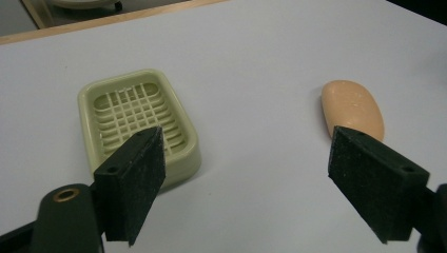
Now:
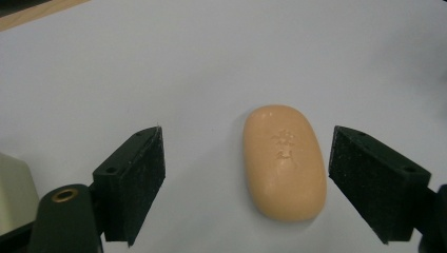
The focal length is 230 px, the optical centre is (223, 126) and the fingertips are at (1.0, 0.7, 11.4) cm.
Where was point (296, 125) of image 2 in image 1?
[361, 92]
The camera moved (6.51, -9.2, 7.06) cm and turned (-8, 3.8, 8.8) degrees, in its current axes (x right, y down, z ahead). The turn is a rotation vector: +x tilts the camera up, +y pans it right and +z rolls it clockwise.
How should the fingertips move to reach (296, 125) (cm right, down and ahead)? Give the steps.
In image 1: (361, 92)
Lens distortion: small
With the camera's turn undone = (361, 92) rotated by (8, -3.8, -8.8) degrees = (336, 40)
Parallax in y = 40 − 125 = -85 px
Pixels from centre = 40 − 126 = -86 px
Depth = (focal length × move down − pixels from centre × move ahead) ÷ parallax = (230 × (-9.2) − (-86) × 7.06) ÷ (-85) = (-2116 − (-607.16)) ÷ (-85) = -1508.84 ÷ (-85) = 17.8 cm
Right of the camera = (x − centre x) × depth ÷ focal length = (296 − 223) × 17.8 ÷ 230 = 5.6 cm
Down from the camera = (y − centre y) × depth ÷ focal length = (125 − 126) × 17.8 ÷ 230 = -0.1 cm
From the fingertips = (right, down, depth) − fingertips = (5.6, -0.1, 17.8) − (1.0, 0.7, 11.4) = (4.6, -0.8, 6.4) cm
If I closed now, would that point be between the fingertips? no
